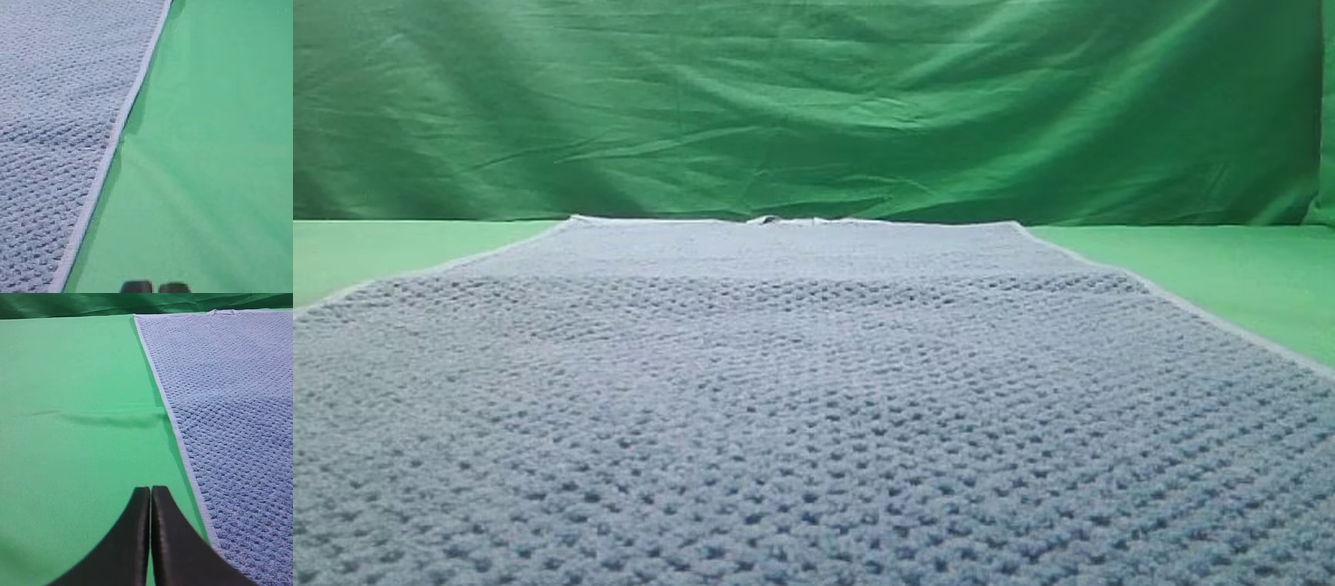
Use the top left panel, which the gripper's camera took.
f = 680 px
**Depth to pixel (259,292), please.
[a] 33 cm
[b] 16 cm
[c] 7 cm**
a

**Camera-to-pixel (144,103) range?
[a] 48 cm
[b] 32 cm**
a

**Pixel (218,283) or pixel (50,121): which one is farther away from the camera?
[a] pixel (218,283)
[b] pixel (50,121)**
b

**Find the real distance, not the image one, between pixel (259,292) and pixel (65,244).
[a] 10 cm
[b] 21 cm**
a

